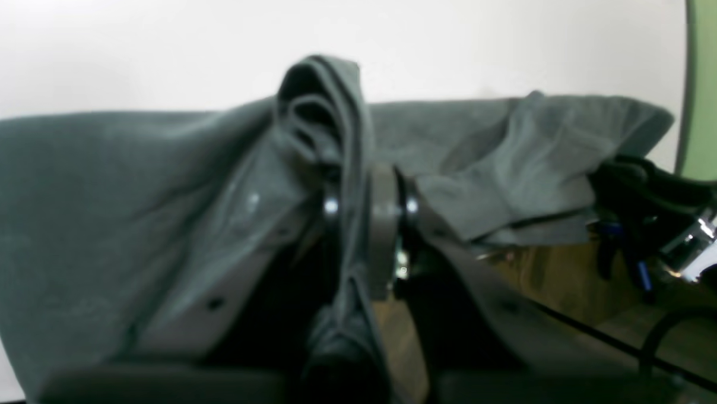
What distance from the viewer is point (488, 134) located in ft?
0.637

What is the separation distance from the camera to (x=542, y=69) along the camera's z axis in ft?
0.789

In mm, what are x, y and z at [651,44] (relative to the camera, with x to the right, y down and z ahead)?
(276, -149, 295)

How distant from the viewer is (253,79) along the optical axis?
15.6 centimetres

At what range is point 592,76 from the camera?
266mm

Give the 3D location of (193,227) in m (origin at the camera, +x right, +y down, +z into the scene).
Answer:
(-0.070, 0.011, 0.138)

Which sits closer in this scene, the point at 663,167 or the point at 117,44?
the point at 117,44

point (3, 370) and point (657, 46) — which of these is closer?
point (3, 370)

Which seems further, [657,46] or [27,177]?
[657,46]

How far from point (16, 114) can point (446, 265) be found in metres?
0.165

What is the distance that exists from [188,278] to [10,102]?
0.093 meters

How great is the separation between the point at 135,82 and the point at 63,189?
5.1 cm

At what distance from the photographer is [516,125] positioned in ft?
0.658

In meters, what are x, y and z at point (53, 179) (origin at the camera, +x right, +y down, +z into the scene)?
(-0.111, -0.008, 0.117)

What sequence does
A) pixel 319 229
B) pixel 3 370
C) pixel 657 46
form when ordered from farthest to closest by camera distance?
pixel 657 46 > pixel 3 370 > pixel 319 229

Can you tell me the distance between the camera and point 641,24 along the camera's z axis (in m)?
0.283

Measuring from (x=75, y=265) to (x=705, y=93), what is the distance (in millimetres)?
575

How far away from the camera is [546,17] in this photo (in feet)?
0.763

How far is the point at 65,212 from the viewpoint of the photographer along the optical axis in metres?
0.120

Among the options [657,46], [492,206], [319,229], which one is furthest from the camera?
[657,46]

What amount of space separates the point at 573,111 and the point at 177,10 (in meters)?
0.246

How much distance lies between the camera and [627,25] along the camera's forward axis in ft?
0.902

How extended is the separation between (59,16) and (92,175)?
6.2 centimetres
